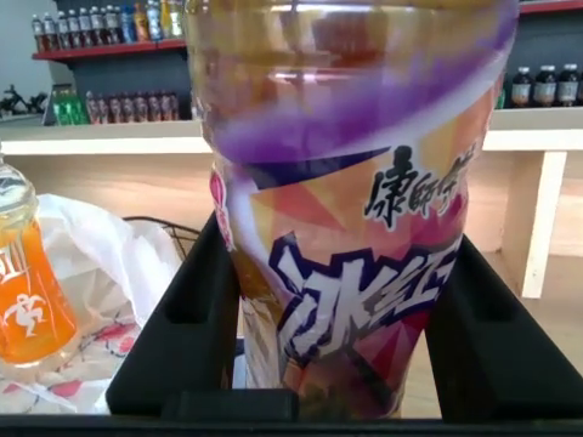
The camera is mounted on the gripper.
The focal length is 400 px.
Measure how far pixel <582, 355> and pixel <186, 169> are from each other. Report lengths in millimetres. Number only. 503
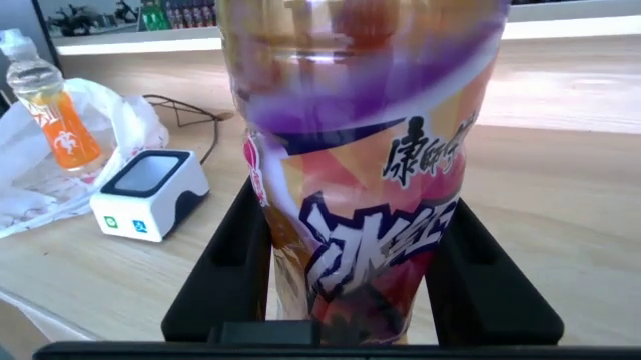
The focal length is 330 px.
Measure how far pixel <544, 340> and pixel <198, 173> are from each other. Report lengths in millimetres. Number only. 432
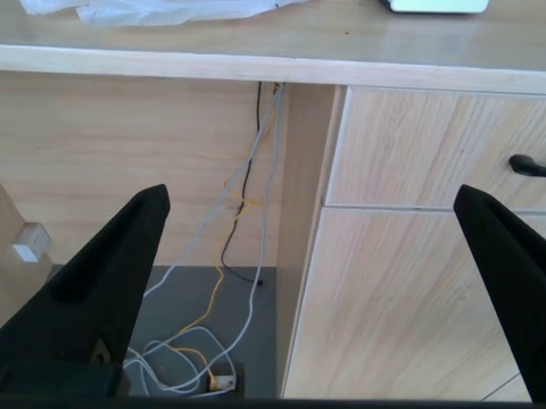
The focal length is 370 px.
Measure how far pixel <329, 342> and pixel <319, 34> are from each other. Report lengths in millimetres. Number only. 482
